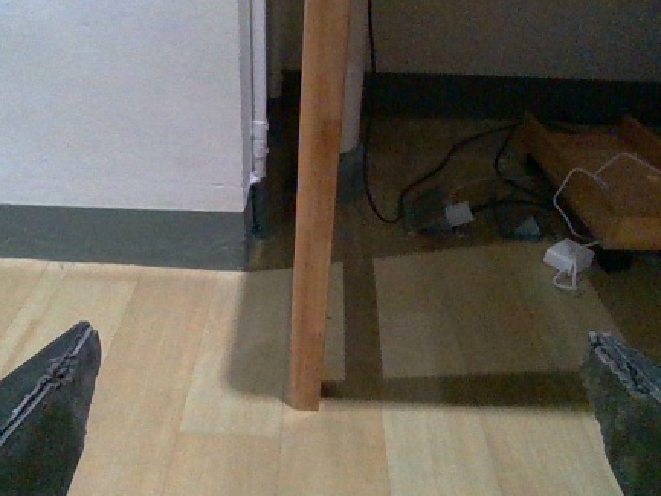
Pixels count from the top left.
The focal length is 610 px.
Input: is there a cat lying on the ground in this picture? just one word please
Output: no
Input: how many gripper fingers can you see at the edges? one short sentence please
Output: there are two gripper fingers in view.
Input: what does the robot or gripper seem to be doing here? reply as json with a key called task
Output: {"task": "unclear, the gripper is open near a wooden leg and isn't holding anything"}
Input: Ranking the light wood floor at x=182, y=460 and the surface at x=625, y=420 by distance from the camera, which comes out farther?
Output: the light wood floor at x=182, y=460
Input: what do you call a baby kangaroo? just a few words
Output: a joey
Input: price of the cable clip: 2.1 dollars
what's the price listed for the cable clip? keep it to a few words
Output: 2.1 dollars
